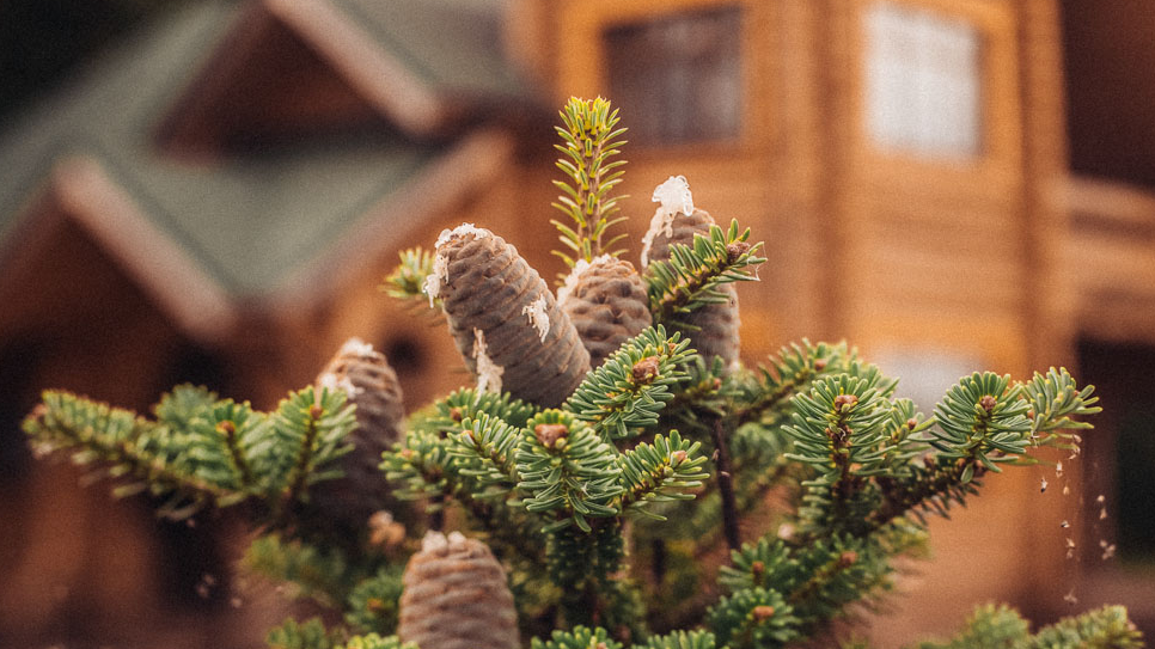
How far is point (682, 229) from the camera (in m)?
1.327
